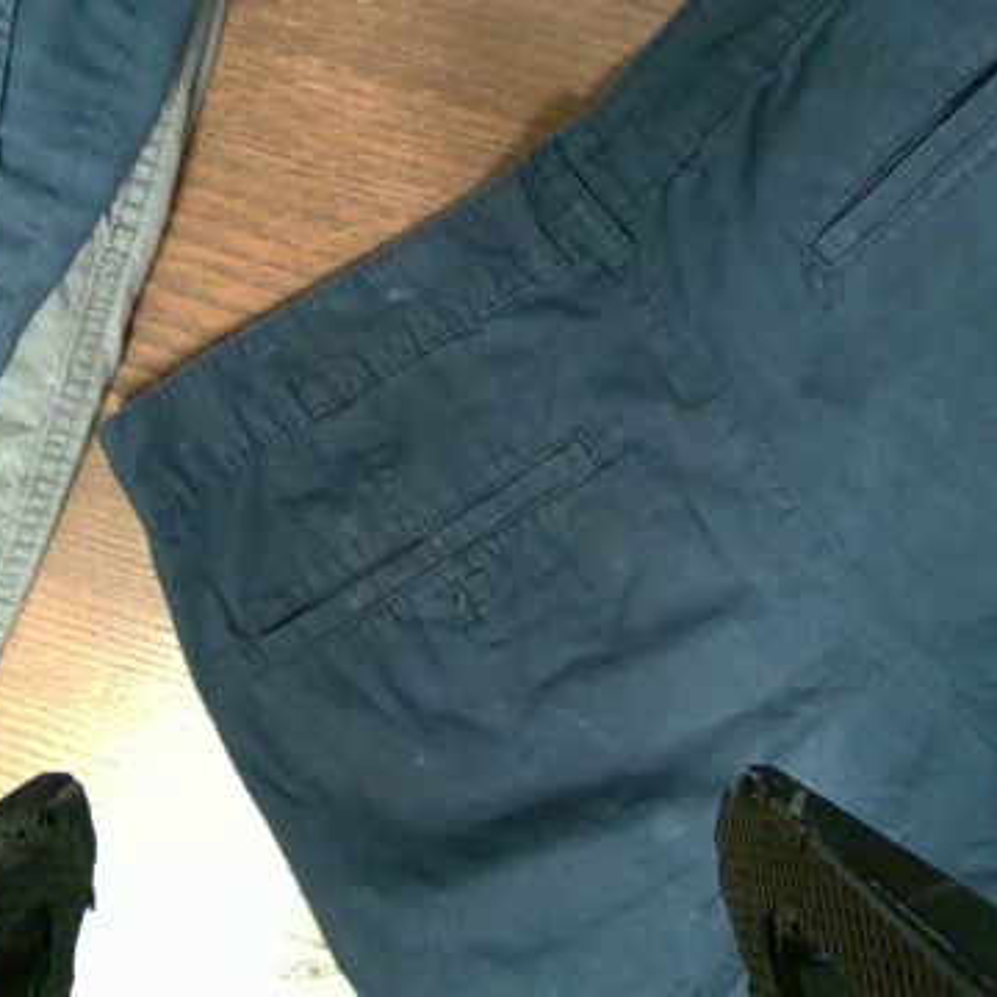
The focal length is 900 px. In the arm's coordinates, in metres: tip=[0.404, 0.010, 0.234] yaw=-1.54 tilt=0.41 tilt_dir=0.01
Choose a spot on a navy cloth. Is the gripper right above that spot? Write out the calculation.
Navy cloth: pixel (754, 458)
Where the gripper would land: (399, 559)
Gap right in the image ≈ 0.132 m
Gap up in the image ≈ 0.039 m
Image right, in the arm's axes = (cos(yaw), sin(yaw)) = (cos(-1.54), sin(-1.54)) = (0.031, -1.000)
Image up, in the arm's axes = (-sin(yaw), cos(yaw)) = (1.000, 0.031)
Move = gap right × image right + gap up × image up = 0.132 × (0.031, -1.000) + 0.039 × (1.000, 0.031) = (0.043, -0.131) m
New position = tip + move = (0.404, 0.010) + (0.043, -0.131) = (0.447, -0.121) m
Length of the move = √(0.043² + (-0.131)²) = 0.138 m
Lined up (within 0.02 m)? 0.138 ≥ 0.02, so no
